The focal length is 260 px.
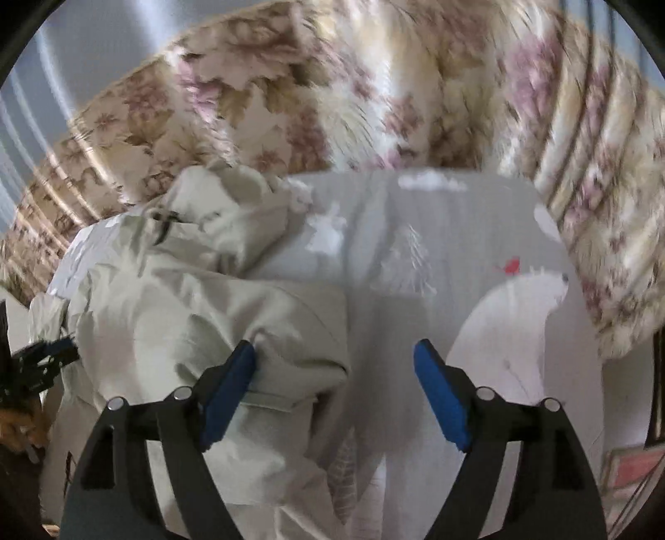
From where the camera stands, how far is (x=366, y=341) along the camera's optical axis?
17.1 centimetres

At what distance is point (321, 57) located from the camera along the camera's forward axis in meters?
0.255

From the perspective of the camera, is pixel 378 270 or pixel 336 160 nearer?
pixel 378 270

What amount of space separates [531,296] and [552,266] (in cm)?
4.9

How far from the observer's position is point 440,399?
8.0 cm

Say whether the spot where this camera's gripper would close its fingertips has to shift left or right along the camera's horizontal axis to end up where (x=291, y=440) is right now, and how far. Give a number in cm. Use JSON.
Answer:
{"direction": "left", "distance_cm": 2.2}

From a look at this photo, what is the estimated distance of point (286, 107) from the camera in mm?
328

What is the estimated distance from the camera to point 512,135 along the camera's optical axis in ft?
0.763

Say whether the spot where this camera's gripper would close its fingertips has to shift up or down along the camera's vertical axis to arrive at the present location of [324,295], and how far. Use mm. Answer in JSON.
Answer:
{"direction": "up", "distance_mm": 22}

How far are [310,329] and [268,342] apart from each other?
2.4 centimetres

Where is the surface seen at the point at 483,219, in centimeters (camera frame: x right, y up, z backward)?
(14.7, 5.1, -21.5)

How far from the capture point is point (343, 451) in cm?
12.9

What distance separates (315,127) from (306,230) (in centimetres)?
23.4

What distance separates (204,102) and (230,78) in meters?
0.049

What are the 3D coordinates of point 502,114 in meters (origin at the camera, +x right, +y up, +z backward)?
(0.222, 0.208, -0.232)

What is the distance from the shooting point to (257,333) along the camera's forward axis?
121 millimetres

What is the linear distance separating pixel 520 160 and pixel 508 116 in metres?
0.062

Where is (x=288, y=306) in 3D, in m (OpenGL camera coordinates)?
(-0.024, -0.018, -0.132)

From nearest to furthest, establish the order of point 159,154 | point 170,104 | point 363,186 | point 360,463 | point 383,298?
1. point 360,463
2. point 383,298
3. point 363,186
4. point 170,104
5. point 159,154

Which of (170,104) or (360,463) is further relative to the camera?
(170,104)

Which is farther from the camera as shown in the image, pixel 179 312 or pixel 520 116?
pixel 520 116

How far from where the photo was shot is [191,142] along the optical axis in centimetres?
38.7

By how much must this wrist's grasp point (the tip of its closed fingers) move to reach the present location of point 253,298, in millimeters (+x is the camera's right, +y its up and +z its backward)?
(-45, 22, -6)

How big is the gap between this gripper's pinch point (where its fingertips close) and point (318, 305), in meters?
0.028

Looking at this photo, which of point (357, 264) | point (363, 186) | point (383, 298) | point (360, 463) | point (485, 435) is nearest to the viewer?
point (485, 435)

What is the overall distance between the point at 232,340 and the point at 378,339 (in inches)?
3.82

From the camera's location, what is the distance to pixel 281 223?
9.33 inches
